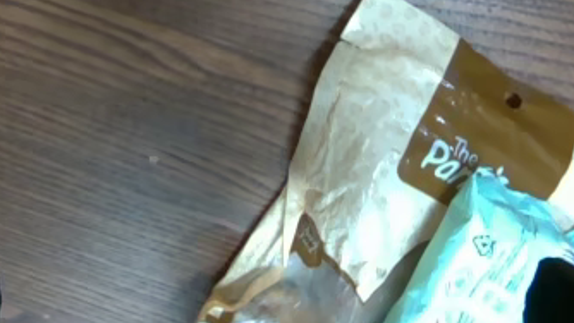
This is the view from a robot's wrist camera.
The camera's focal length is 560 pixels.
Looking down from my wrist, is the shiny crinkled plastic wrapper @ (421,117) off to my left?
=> No.
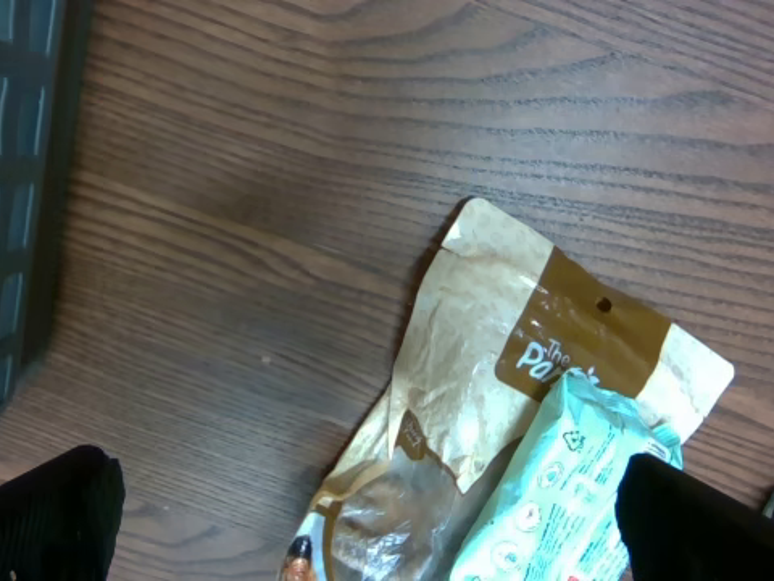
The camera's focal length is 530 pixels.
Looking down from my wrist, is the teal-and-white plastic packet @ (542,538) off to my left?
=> No.
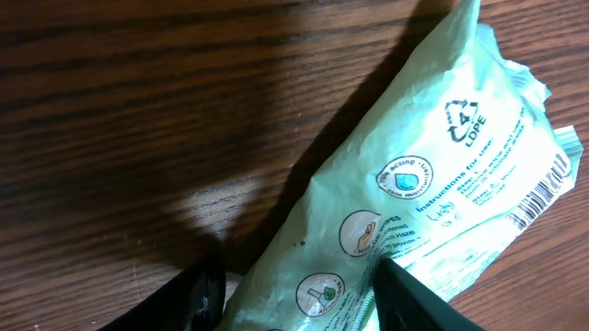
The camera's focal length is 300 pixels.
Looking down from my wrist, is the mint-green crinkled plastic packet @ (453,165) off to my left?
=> No.
